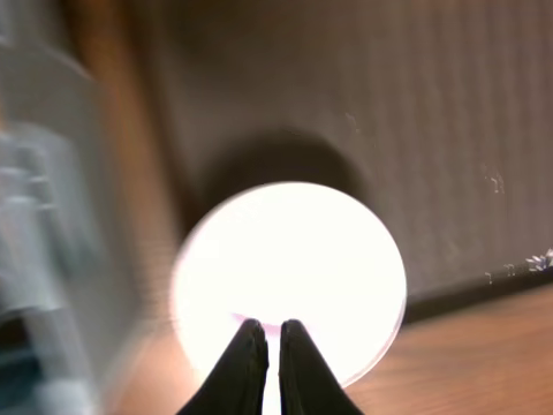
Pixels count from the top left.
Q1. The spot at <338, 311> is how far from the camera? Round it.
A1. about 19 cm

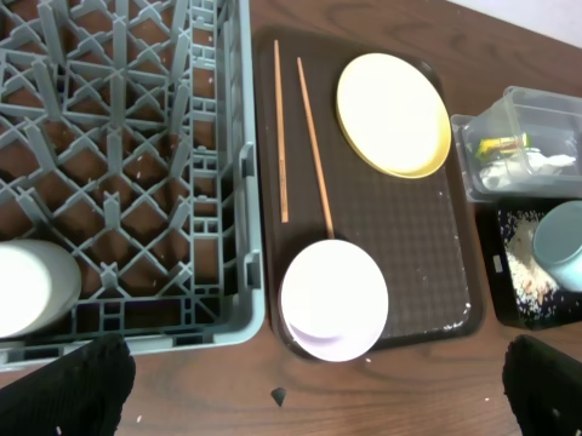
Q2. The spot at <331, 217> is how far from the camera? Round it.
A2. about 47 cm

